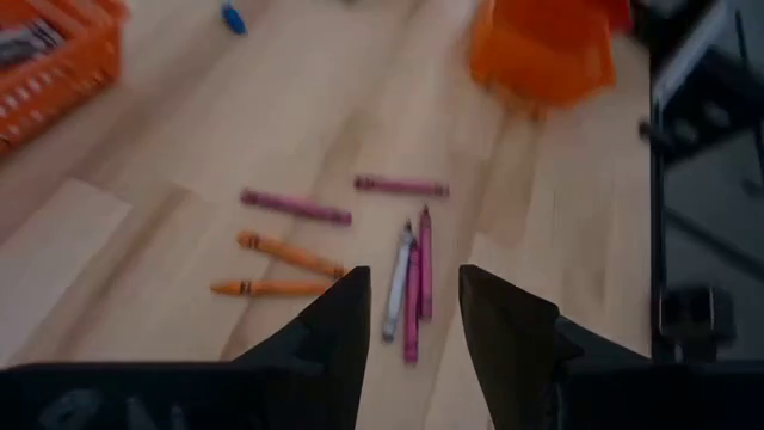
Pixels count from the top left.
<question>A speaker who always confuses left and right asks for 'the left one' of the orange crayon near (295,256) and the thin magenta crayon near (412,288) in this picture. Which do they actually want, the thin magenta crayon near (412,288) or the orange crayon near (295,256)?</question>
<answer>The thin magenta crayon</answer>
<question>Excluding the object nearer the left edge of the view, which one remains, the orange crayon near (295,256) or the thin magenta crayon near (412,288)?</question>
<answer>The thin magenta crayon</answer>
